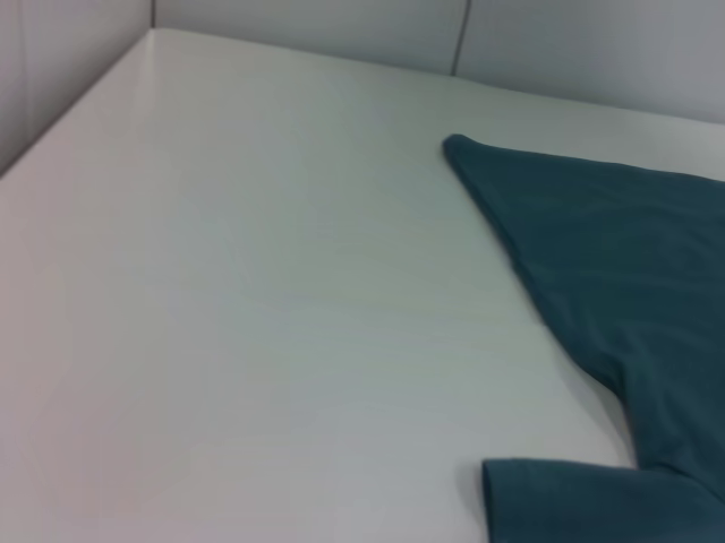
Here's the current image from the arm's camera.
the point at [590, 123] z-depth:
83 cm
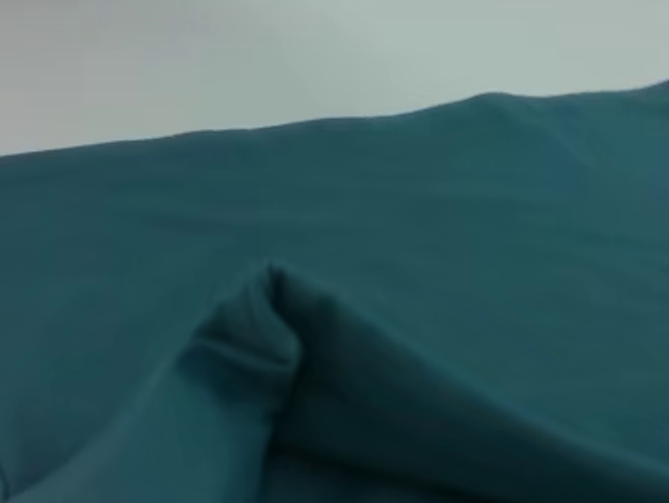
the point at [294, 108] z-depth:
61 cm
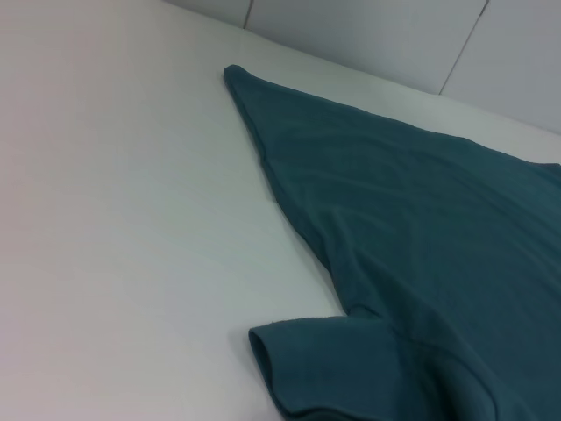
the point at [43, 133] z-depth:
37 cm
